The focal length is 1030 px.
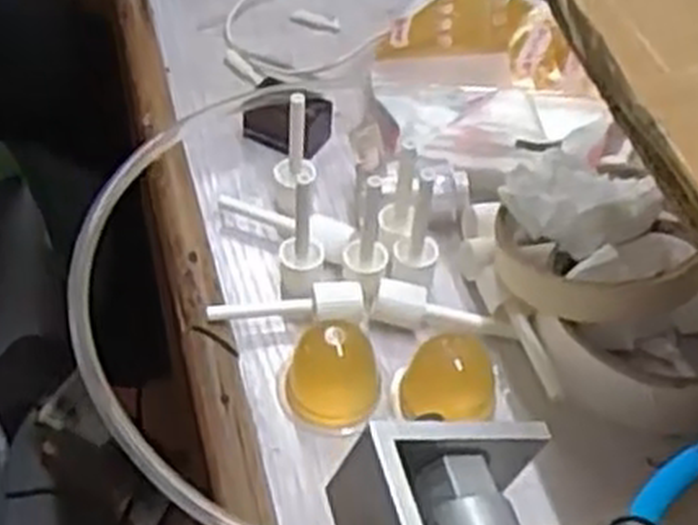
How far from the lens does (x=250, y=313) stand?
1.404ft

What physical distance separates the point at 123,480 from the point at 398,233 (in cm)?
76.6

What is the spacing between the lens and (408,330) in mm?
437

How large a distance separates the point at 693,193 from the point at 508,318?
0.15 meters

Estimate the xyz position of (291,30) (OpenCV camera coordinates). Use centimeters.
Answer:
(-3.3, -13.1, 57.7)

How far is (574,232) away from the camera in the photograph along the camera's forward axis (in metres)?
0.42

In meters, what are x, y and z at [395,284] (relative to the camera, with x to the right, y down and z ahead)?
(0.019, 0.009, 0.436)

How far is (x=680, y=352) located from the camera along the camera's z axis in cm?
44.7

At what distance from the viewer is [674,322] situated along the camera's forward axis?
1.457ft

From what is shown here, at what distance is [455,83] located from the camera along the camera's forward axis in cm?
50.8

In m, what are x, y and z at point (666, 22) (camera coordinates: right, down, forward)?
(0.101, -0.078, 0.345)

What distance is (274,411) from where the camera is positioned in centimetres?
40.7

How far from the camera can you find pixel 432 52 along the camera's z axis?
508 mm

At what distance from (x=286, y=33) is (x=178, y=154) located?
0.13 metres

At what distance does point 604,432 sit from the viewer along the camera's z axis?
0.41 meters
